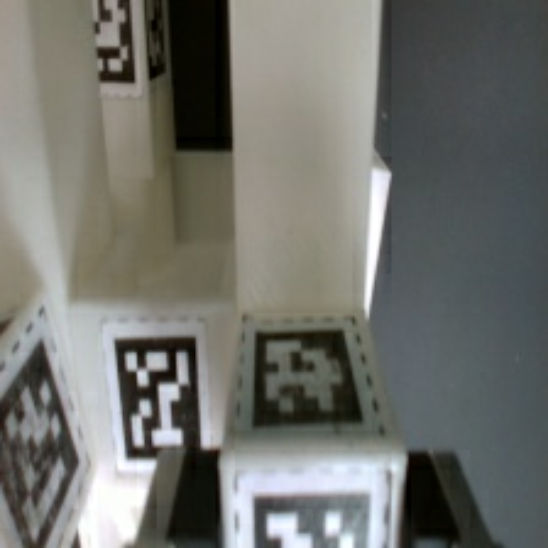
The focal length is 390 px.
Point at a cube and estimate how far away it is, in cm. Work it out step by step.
Pixel: (314, 456)
Edges: (228, 431), (395, 431)
Apparent size = 395 - 228 = 167 px
True size: about 2.7 cm
Distance = focal length * true size / apparent size = 390 * 2.7 / 167 = 6.3 cm
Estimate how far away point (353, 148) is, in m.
0.081
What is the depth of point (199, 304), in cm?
9.0
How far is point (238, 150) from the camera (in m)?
0.081
